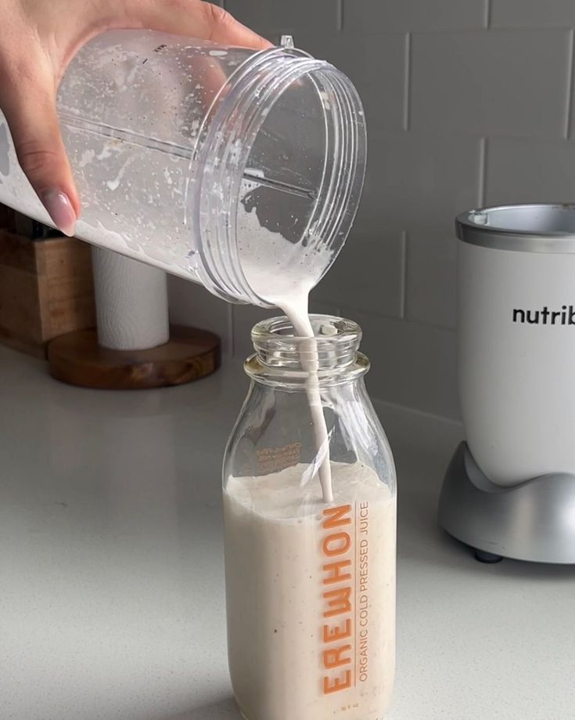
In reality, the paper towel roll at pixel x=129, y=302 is 0.08 m wide.
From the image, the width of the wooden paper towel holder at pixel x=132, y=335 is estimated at 0.18 m.
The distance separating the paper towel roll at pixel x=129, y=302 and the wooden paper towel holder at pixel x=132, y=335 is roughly 0.04 m.
